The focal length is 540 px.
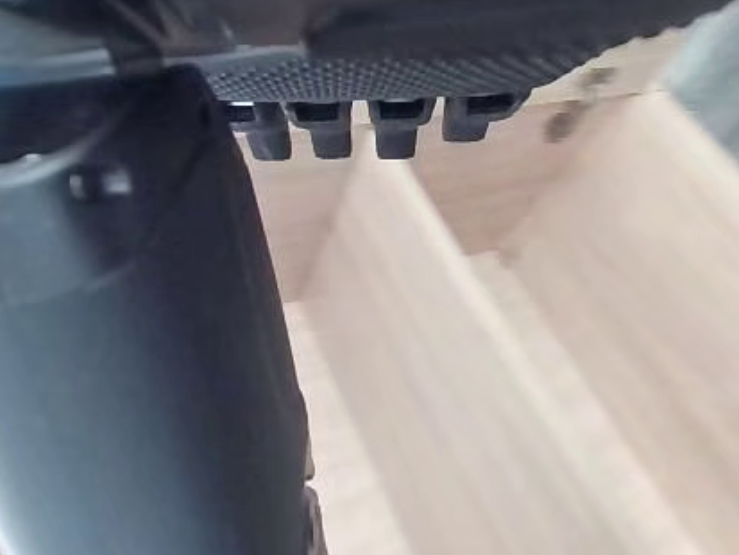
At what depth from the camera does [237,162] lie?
64 mm

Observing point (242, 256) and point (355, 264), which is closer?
point (242, 256)

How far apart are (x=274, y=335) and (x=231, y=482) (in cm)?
1.8

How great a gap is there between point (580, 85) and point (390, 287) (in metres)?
0.324

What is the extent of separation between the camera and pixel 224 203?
0.061 metres

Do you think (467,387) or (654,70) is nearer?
(467,387)

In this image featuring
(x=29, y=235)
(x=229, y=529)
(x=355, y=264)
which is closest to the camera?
(x=29, y=235)

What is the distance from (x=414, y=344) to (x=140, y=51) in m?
0.481

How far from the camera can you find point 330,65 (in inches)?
2.30

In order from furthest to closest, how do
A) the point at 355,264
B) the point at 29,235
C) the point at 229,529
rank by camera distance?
the point at 355,264 > the point at 229,529 > the point at 29,235

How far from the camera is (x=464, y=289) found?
1.422 feet

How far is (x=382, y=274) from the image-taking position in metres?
0.536

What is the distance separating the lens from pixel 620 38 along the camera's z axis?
0.061 metres

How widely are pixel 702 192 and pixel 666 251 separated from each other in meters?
0.086

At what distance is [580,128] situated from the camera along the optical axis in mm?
689

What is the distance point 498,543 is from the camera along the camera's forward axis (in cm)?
48.0

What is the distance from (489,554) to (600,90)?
0.506 m

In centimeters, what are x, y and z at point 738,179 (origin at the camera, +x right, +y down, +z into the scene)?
(42.8, -11.5, 64.6)

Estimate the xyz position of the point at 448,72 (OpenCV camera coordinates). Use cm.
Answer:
(1.0, -2.5, 6.4)

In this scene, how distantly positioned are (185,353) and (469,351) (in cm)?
40.4

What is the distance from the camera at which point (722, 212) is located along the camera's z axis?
639 mm

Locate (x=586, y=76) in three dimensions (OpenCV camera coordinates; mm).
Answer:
(240, -224, 596)

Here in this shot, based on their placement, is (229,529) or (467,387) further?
(467,387)
